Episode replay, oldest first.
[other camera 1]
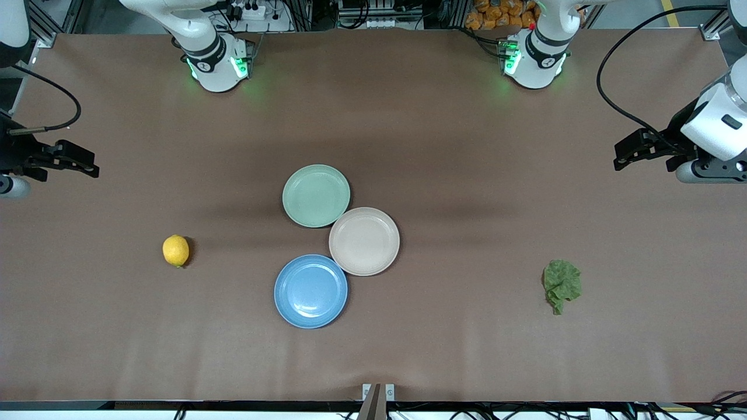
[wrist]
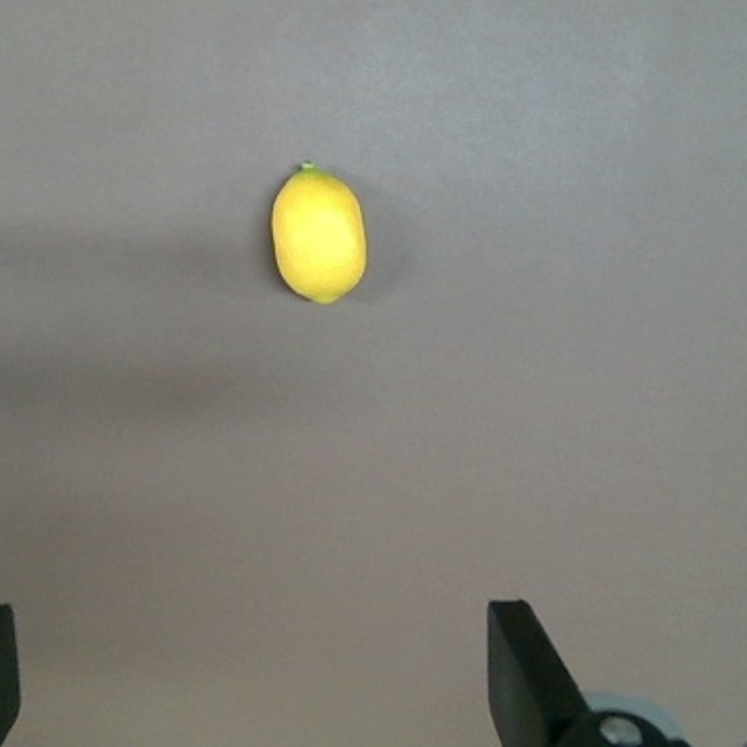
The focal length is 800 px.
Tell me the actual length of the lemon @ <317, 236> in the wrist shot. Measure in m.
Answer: about 0.087 m
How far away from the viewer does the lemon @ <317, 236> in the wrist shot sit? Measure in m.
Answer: about 0.501 m
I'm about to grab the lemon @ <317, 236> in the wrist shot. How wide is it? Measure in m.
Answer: about 0.059 m
